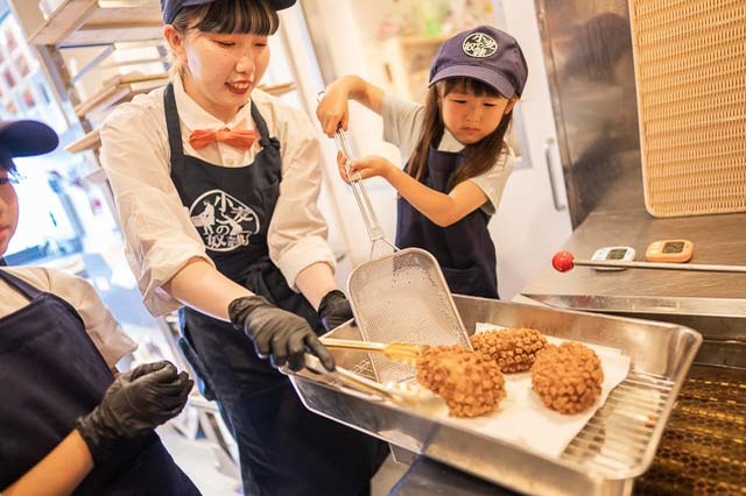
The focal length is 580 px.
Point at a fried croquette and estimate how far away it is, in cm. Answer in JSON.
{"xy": [462, 380], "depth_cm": 65.4}
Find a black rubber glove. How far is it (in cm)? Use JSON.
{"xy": [134, 406], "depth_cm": 77.0}
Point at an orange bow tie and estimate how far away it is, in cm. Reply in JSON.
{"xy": [223, 137], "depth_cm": 97.4}
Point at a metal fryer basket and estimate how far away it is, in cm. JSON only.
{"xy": [403, 306], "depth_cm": 82.7}
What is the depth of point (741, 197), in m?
1.024
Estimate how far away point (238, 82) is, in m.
0.889
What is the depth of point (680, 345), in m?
0.628
